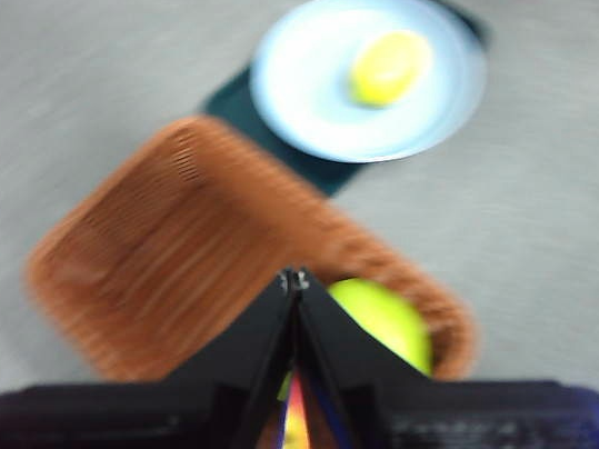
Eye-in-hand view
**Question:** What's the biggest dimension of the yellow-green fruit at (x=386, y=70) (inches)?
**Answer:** Probably 3.1 in.

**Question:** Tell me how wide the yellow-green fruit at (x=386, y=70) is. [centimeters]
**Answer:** It's about 5.5 cm across.

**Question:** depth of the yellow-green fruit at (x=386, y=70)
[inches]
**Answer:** The camera is 17.3 in from the yellow-green fruit at (x=386, y=70).

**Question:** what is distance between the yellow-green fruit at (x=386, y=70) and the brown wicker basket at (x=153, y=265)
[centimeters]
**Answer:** Close to 26.2 cm.

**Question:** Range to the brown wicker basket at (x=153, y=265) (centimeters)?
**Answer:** Depth: 43.3 cm.

